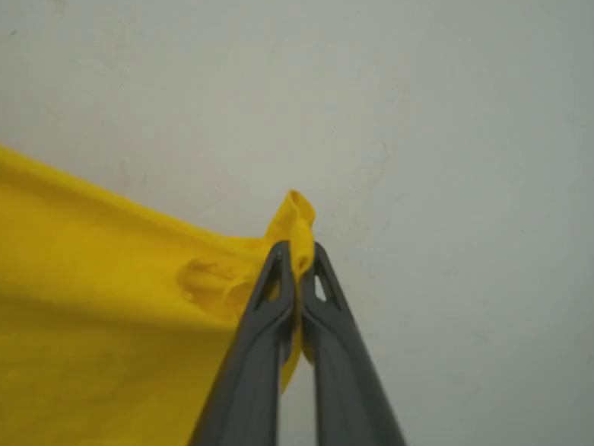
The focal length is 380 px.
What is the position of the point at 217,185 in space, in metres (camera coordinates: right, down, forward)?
(-0.070, -0.033, 0.333)

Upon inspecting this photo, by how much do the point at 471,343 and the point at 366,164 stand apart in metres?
0.25

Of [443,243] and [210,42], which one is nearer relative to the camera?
[210,42]

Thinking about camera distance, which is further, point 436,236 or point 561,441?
point 561,441

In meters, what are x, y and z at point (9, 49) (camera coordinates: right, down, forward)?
(-0.225, -0.135, 0.281)

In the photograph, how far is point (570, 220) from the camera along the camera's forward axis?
1.205ft

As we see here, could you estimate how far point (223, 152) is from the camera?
1.057 ft

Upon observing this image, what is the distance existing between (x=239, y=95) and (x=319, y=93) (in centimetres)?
6.6

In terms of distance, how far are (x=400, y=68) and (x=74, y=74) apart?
26.4 centimetres

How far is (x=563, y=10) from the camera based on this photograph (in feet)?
0.96

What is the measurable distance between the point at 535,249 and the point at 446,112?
0.17 metres

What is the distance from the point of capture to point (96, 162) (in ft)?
1.05

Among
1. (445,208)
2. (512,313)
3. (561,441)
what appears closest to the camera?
(445,208)

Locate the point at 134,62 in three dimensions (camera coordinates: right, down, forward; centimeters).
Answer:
(-12.9, -12.8, 29.1)

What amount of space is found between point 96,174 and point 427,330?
1.195ft

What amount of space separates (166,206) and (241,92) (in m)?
0.12

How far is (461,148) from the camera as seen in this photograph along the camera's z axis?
13.15 inches

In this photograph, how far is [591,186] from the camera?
357mm

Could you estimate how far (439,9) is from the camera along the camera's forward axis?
0.29 meters

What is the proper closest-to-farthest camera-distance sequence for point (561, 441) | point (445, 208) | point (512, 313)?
point (445, 208)
point (512, 313)
point (561, 441)

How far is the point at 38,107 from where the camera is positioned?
0.981ft

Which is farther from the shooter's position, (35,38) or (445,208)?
(445,208)

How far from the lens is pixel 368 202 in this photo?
0.34 metres
